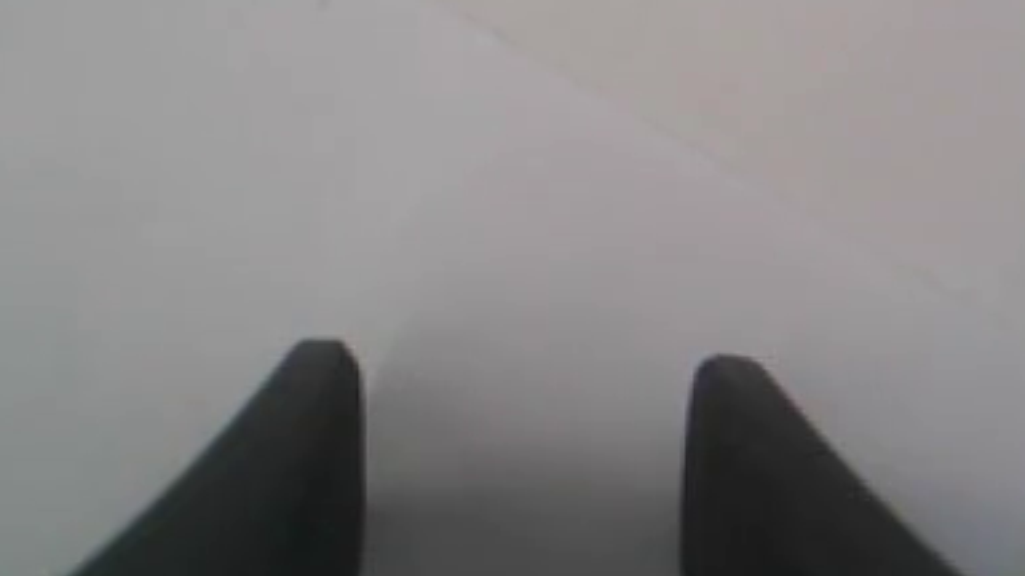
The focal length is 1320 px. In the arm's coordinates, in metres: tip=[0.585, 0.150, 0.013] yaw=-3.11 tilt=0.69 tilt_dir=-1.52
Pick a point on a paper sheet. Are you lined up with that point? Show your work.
Paper sheet: pixel (62, 135)
Going straight down, the gripper lands at: (538, 527)
Offset right in the picture ≈ -0.054 m
Offset up in the picture ≈ 0.041 m
Picture right, in the arm's axes = (cos(yaw), sin(yaw)) = (cos(-3.11), sin(-3.11)) = (-1.000, -0.032)
Picture up, in the arm's axes = (-sin(yaw), cos(yaw)) = (0.032, -1.000)
Move = offset right × picture right + offset up × picture up = -0.054 × (-1.000, -0.032) + 0.041 × (0.032, -1.000) = (0.055, -0.039) m
Target = tip + move = (0.585, 0.150) + (0.055, -0.039) = (0.640, 0.111) m
Length of the move = √(0.055² + (-0.039)²) = 0.067 m
Lined up (within 0.02 m)? 0.067 ≥ 0.02, so no
